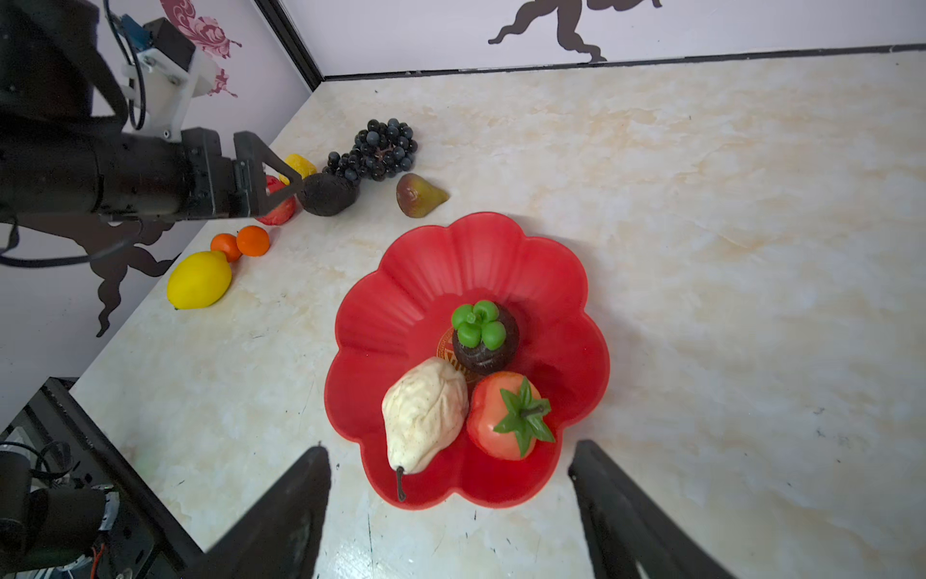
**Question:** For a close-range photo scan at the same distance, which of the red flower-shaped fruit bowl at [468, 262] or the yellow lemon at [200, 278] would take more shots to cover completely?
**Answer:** The red flower-shaped fruit bowl.

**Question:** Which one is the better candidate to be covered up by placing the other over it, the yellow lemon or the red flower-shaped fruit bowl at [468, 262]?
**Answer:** The yellow lemon.

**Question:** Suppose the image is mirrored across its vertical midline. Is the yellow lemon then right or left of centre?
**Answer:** Right.

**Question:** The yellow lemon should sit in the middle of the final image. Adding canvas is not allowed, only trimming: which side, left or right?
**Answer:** Right.

